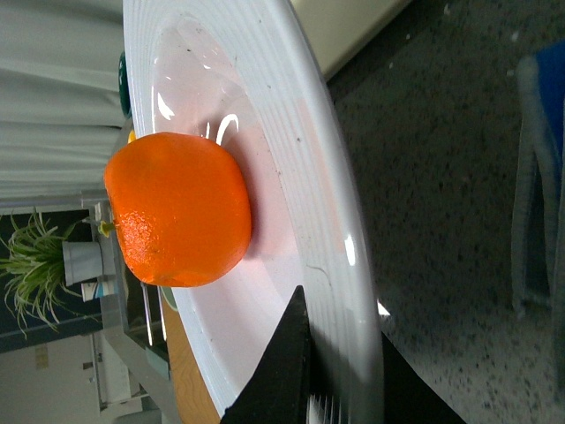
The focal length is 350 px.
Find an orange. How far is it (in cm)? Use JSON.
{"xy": [177, 193], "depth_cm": 13.4}
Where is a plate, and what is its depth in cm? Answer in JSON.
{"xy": [281, 130], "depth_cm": 6.9}
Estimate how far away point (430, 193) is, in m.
0.172
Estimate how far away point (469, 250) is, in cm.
15.9
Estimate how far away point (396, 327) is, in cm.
20.0
